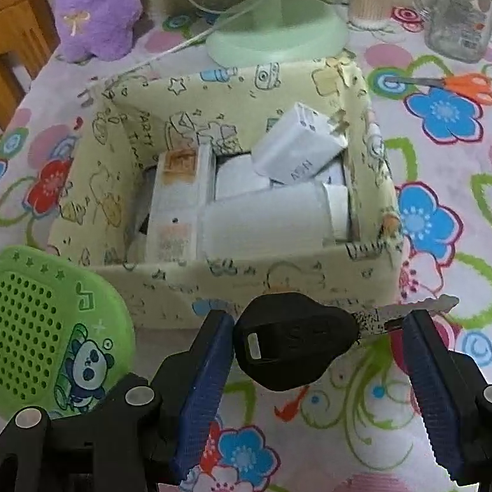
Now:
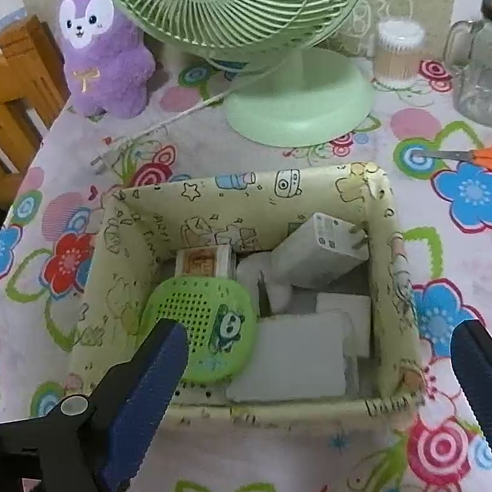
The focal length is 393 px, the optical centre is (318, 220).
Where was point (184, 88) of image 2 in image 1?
[168, 32]
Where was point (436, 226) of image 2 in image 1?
[409, 138]
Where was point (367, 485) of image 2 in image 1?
[351, 381]
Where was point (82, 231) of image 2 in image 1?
[67, 156]
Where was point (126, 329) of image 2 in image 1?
[107, 217]
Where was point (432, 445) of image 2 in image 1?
hidden
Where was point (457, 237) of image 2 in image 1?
[430, 147]
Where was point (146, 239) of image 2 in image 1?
[131, 143]
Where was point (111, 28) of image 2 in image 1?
out of view
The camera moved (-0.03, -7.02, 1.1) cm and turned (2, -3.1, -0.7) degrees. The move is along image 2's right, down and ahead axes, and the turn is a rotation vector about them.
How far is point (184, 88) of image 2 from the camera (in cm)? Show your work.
Same point in image 1: (168, 32)
Lens distortion: too large to triangulate
Estimated depth ≈ 48.0 cm
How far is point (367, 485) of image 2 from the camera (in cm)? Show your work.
Same point in image 1: (351, 381)
Lens distortion: too large to triangulate
Estimated depth ≈ 23.0 cm
